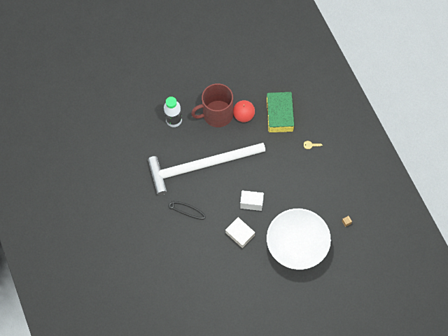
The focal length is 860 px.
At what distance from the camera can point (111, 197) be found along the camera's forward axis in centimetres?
241.1

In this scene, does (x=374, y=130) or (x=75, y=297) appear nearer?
(x=75, y=297)

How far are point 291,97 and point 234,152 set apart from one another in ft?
0.77

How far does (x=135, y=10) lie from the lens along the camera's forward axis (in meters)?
2.65

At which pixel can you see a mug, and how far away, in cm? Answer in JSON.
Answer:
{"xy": [216, 106], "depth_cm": 251.4}

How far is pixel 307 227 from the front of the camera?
235.1cm

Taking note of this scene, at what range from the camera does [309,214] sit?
2329mm

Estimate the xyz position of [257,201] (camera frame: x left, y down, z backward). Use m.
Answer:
(-0.093, 0.091, -2.351)

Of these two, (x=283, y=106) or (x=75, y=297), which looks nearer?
(x=75, y=297)

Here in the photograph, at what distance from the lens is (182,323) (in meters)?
2.27

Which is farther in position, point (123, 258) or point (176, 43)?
point (176, 43)

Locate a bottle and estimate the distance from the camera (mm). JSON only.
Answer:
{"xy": [172, 112], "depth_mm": 2414}

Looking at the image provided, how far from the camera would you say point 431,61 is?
357.7cm

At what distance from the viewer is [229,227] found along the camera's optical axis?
234.1 centimetres

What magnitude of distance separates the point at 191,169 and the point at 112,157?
234 mm

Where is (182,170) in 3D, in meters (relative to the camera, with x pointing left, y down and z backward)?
(0.117, 0.007, -2.415)

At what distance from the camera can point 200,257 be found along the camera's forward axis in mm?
2336

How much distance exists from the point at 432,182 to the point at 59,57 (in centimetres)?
157.5

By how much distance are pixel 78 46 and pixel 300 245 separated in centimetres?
91.2
